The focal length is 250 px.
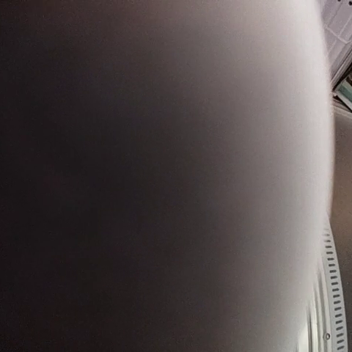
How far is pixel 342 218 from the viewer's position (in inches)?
16.29

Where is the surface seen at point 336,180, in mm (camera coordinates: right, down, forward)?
(351, 10, 469)

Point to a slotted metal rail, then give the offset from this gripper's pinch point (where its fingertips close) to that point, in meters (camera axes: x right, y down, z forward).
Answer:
[329,294], offset (0.256, 0.139, 0.229)

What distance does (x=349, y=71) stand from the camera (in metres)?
0.538

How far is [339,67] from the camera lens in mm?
550

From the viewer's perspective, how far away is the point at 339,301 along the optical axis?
0.318 meters

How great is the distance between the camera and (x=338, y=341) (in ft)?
0.918

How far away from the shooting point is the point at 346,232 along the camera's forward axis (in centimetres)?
39.8

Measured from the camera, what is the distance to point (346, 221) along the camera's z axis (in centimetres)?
41.4

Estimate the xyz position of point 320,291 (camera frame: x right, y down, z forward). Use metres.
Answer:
(0.230, 0.181, 0.323)

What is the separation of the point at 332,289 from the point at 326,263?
0.148 ft

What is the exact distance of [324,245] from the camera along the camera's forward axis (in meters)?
0.372

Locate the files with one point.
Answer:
(167, 177)
